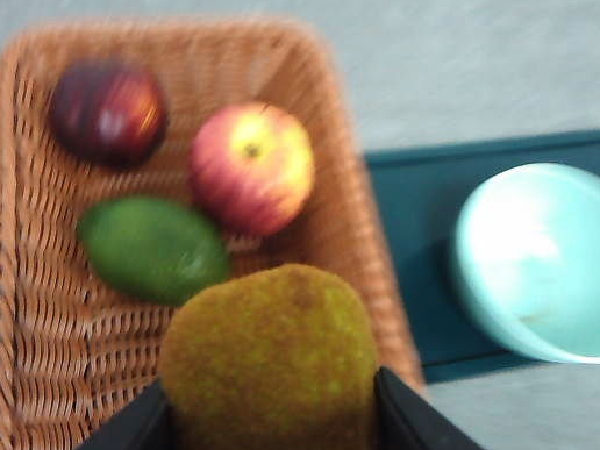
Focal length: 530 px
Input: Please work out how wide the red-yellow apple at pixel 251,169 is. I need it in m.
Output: 0.066 m
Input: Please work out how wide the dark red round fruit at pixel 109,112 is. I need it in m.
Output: 0.064 m
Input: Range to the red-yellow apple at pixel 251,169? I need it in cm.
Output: 27.3 cm
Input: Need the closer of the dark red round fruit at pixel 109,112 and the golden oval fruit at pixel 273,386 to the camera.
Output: the golden oval fruit
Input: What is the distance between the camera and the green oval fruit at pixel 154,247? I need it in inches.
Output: 10.4 in
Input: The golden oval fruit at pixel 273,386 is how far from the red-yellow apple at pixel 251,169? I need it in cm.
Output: 19.3 cm
